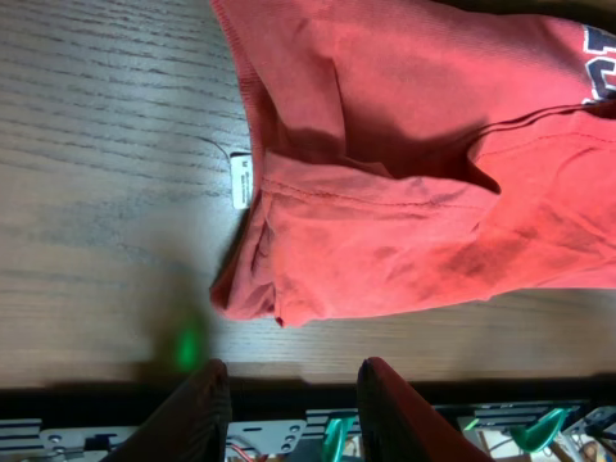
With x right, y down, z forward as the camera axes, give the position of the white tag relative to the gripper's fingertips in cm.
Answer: -2.4, -6.8, 10.4
